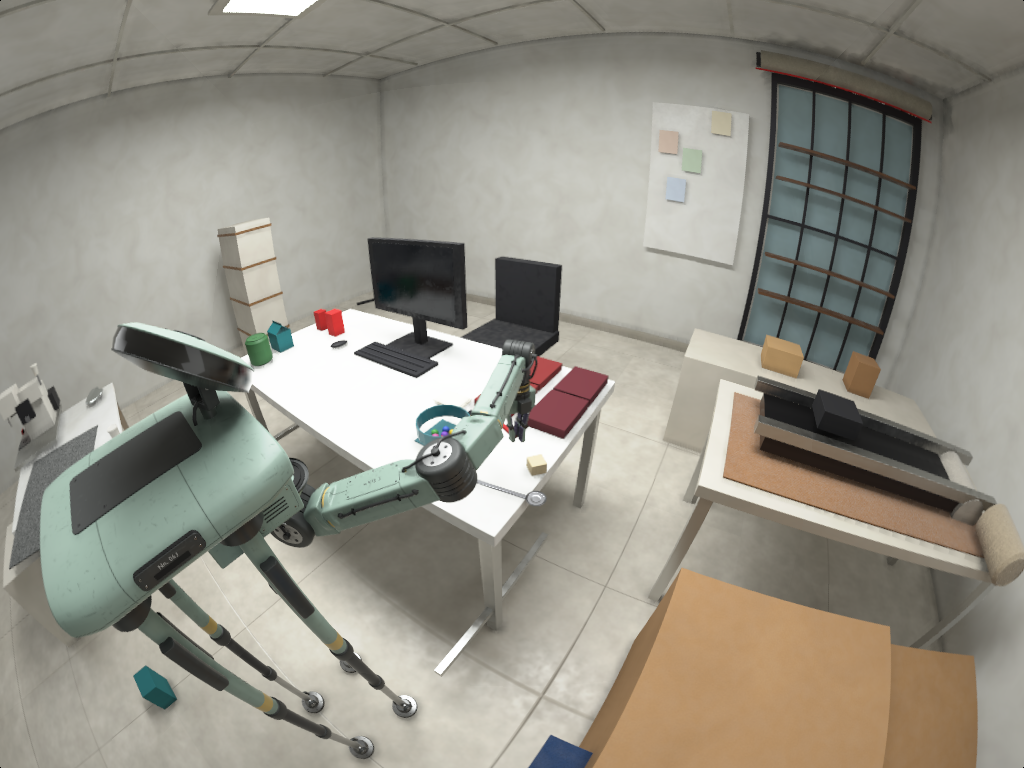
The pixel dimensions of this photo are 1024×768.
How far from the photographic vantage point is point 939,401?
1605 mm

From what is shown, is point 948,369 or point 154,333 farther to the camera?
point 948,369

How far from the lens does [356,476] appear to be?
0.70m

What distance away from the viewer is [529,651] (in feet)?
4.27

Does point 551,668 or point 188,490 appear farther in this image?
point 551,668

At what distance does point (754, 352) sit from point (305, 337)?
9.441 ft

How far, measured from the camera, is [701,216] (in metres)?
3.02

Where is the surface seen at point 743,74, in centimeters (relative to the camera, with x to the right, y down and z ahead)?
(205.9, -275.3, 219.1)

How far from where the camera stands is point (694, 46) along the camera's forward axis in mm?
2274

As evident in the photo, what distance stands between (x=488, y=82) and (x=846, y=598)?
215.25 inches

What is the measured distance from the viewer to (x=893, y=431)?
3.530ft

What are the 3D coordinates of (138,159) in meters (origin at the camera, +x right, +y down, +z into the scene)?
(-3.669, -2.205, 2.013)

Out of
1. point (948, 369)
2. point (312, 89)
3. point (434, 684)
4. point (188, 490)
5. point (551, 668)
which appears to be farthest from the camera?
point (312, 89)

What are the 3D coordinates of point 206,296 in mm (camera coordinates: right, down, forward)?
(-3404, -975, 3272)

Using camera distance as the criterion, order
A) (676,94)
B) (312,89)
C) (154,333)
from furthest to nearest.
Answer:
(312,89), (676,94), (154,333)

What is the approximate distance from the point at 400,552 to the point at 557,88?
4266mm

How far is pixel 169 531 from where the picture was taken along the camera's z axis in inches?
12.41

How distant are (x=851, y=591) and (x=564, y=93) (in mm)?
4686

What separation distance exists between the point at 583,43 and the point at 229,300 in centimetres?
474.6

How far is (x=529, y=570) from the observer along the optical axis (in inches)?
65.34

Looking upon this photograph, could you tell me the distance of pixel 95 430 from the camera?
1290 mm

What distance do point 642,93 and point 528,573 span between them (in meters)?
3.98

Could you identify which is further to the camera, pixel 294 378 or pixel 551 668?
pixel 294 378
